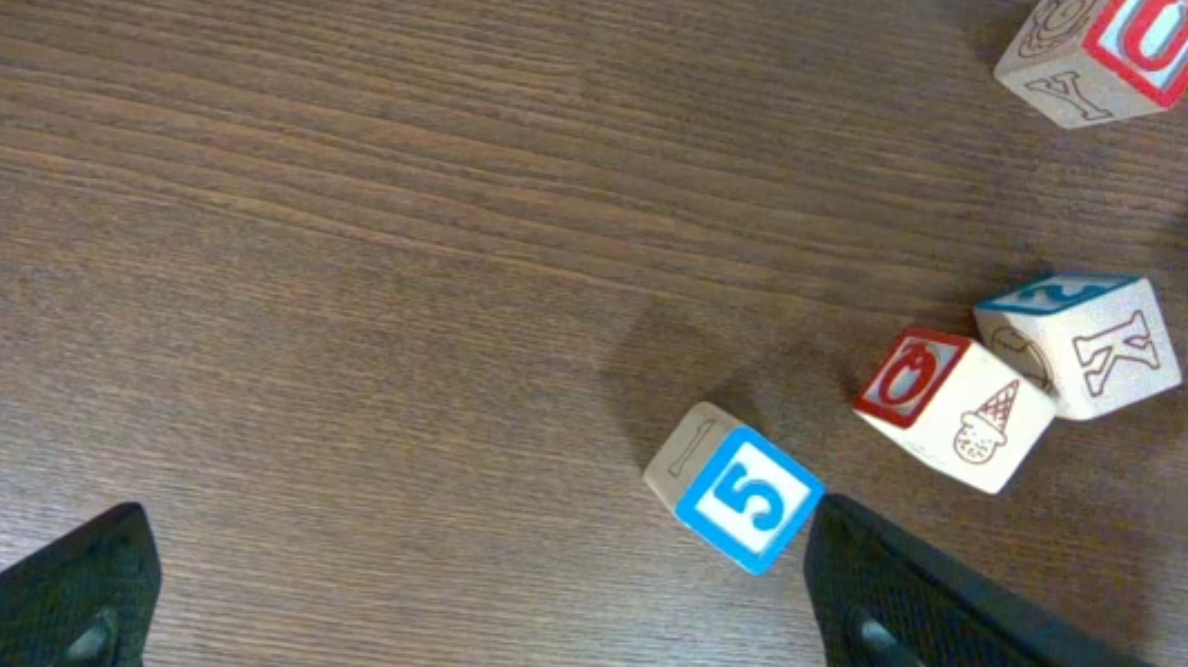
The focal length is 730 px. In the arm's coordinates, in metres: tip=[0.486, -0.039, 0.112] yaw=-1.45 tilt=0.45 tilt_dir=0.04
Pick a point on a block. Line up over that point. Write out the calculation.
Block: at (1073, 326)
Where the gripper would land: (469, 393)
Error right in the picture ≈ 0.158 m
Error up in the picture ≈ 0.022 m
Picture right, in the arm's axes = (cos(yaw), sin(yaw)) = (cos(-1.45), sin(-1.45)) = (0.121, -0.993)
Picture up, in the arm's axes = (-sin(yaw), cos(yaw)) = (0.993, 0.121)
Move = error right × picture right + error up × picture up = 0.158 × (0.121, -0.993) + 0.022 × (0.993, 0.121) = (0.041, -0.154) m
Target = tip + move = (0.486, -0.039) + (0.041, -0.154) = (0.527, -0.193) m
Distance to move = √(0.041² + (-0.154)²) = 0.159 m
Lined up before moving (within 0.02 m)? 0.159 ≥ 0.02, so no
